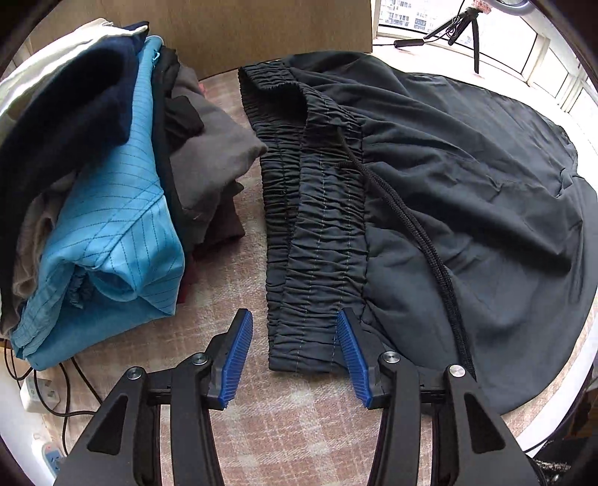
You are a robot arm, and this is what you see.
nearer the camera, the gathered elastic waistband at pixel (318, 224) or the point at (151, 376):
the point at (151, 376)
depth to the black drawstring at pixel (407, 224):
0.143 m
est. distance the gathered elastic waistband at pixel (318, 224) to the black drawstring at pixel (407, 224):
0.063 m
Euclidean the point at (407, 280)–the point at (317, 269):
0.062 m
